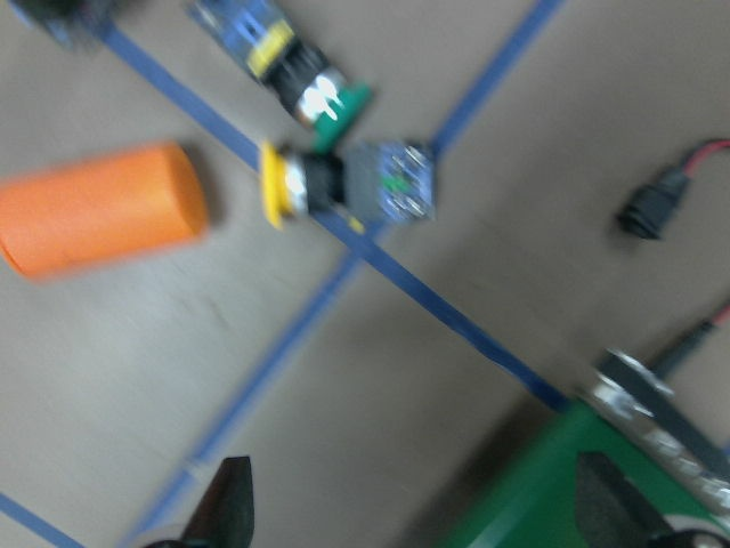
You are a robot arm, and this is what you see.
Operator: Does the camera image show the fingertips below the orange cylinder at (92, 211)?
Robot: yes
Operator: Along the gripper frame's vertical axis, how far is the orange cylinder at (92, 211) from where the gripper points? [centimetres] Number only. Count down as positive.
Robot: -7.7
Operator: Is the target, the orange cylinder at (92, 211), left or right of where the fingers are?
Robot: left
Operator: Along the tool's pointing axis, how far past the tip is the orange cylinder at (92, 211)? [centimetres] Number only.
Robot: 7.3
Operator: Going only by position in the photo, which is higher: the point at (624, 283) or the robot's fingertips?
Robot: the point at (624, 283)
